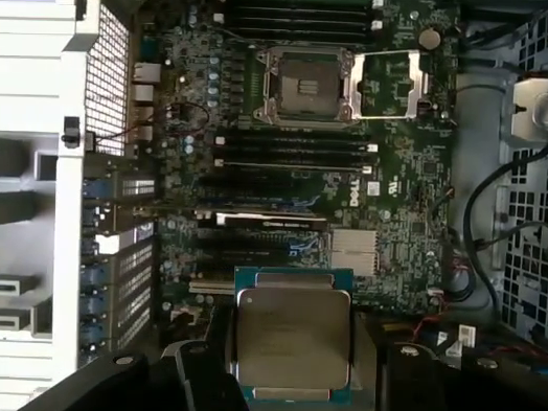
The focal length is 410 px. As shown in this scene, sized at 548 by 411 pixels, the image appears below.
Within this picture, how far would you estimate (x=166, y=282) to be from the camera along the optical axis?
40.9cm

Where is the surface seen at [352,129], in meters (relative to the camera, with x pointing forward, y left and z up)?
(0.403, -0.077, 0.074)

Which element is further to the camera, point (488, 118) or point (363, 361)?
point (488, 118)

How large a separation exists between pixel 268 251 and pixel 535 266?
0.244 metres

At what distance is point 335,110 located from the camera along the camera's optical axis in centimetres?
40.0

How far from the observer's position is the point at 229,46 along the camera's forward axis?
1.300ft

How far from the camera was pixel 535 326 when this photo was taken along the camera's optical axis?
37.4 cm

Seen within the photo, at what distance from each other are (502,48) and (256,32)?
0.251 m

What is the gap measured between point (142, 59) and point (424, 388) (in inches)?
14.56

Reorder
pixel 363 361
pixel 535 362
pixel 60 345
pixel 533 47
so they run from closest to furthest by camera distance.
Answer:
pixel 363 361
pixel 60 345
pixel 535 362
pixel 533 47

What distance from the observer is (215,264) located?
0.408m

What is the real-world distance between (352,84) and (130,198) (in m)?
0.229

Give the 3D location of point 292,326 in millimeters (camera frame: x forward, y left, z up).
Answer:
(158, -7, -46)

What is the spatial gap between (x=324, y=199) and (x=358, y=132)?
0.073 meters

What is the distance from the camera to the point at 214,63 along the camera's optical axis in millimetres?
390

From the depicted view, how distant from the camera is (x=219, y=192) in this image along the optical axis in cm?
40.5

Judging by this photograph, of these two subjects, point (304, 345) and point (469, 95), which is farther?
point (469, 95)

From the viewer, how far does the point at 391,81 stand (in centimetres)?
40.3

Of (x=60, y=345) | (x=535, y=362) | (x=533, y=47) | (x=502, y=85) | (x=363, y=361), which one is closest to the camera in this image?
(x=363, y=361)

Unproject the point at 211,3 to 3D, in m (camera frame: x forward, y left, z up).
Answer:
(0.389, 0.060, 0.194)

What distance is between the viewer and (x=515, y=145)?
36.2 cm

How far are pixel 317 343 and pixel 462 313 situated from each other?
32.2 cm

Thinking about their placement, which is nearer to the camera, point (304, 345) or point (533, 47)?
point (304, 345)
